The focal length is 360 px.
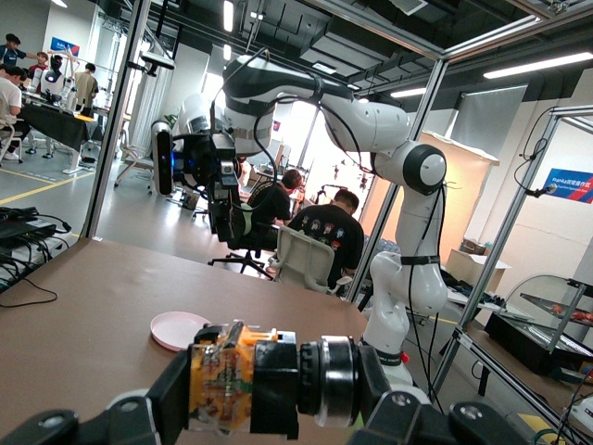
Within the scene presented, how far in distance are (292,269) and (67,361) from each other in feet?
5.658

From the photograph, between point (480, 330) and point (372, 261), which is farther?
point (480, 330)

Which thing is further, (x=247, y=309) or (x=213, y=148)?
(x=247, y=309)

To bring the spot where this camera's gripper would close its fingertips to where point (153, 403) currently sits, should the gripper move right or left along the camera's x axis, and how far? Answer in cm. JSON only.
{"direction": "left", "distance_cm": 3.7}

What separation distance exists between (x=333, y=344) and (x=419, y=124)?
5.366ft

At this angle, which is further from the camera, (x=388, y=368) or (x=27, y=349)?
(x=388, y=368)

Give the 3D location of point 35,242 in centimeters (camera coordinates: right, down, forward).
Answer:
(-86.4, 5.2, 116.5)

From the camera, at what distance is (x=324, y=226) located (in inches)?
94.50

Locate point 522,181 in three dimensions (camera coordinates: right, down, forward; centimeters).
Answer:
(109.6, -22.3, 175.4)

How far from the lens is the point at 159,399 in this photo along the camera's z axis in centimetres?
11.8

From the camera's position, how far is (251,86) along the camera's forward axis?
66.6 cm

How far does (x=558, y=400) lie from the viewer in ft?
4.683

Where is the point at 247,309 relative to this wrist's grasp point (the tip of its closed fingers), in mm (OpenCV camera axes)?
(-178, 240, 1149)

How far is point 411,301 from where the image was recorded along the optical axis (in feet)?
3.061

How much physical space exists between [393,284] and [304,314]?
21.93 inches

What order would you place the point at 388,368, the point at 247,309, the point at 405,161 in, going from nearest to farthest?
the point at 405,161
the point at 388,368
the point at 247,309

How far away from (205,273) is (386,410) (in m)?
1.455

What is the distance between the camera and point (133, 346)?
2.899 ft

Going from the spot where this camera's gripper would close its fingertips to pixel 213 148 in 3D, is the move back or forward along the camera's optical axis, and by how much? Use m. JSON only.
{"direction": "forward", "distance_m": 0.471}

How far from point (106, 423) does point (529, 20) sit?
1.447 metres

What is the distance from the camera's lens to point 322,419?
13.8 centimetres

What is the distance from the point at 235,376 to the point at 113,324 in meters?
0.955

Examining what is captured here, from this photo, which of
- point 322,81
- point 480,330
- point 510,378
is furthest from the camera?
point 480,330

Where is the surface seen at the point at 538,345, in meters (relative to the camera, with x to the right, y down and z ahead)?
(1.108, 0.550, 1.647)

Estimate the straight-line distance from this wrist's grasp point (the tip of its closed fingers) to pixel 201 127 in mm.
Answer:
611

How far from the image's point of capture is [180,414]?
0.439ft

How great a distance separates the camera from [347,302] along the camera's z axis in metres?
1.722
